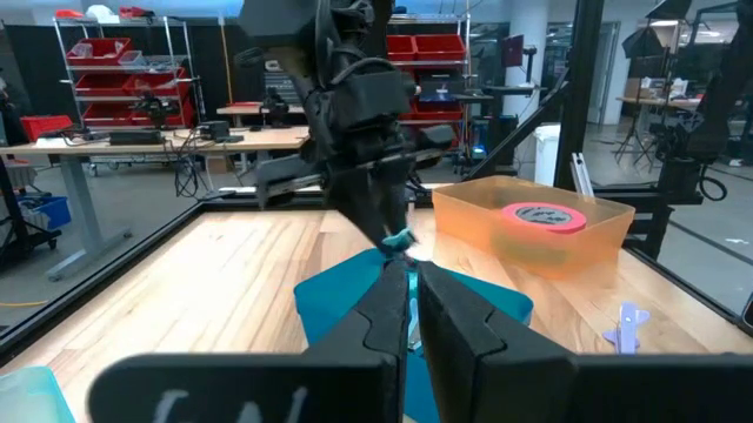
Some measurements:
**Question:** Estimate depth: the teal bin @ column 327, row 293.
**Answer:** Approximately 37.5 cm.

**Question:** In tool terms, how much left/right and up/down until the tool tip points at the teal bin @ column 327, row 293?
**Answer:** Go 6.2 cm left and 14.4 cm down.

